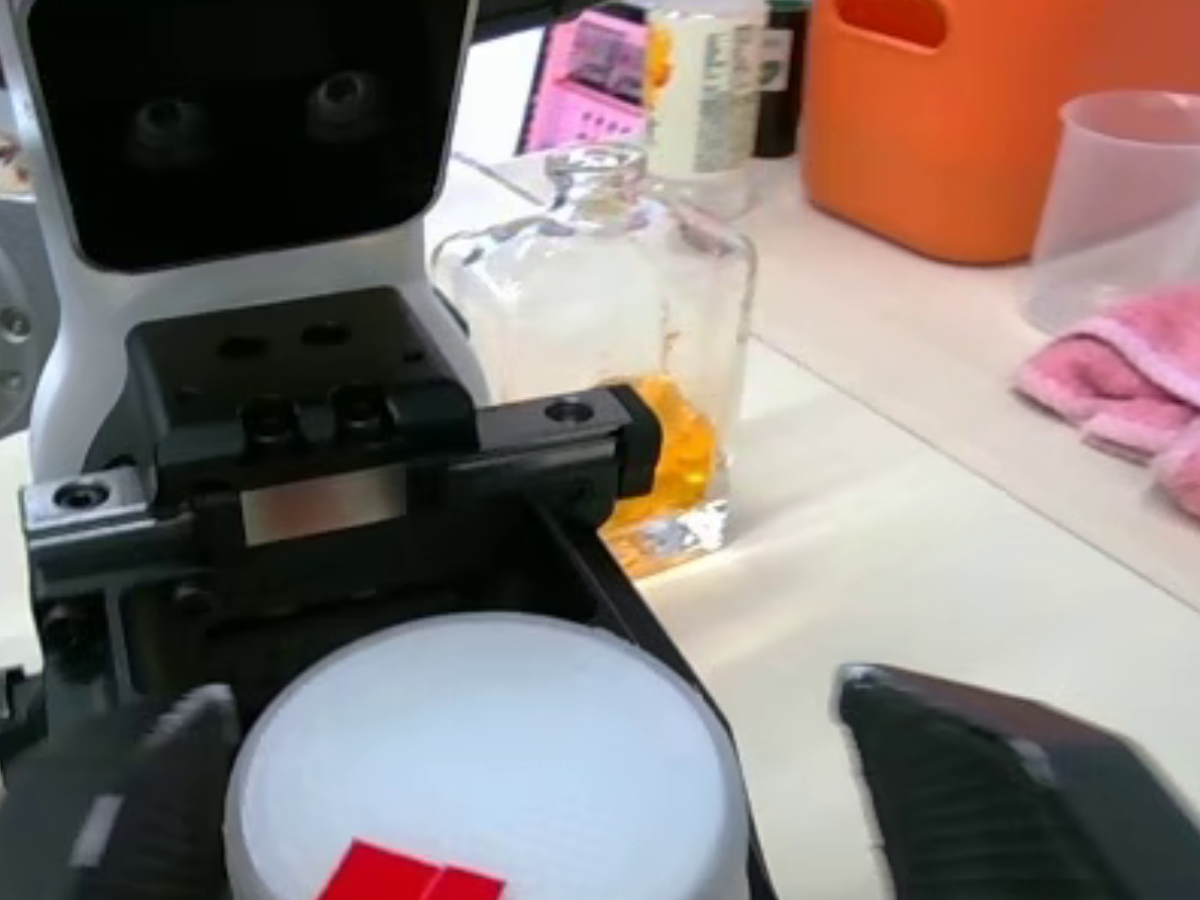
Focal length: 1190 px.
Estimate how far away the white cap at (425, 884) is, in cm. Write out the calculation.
Actual size ≈ 3.7 cm
Opposite edges: (234, 884), (746, 884)
Size in pixels = 746 − 234 = 512 px
Depth = focal length × actual size ÷ size in pixels = 1190 × 3.7 ÷ 512 = 8.6 cm
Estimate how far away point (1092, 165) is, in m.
0.513
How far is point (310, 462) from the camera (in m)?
0.133
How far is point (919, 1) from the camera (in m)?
0.559
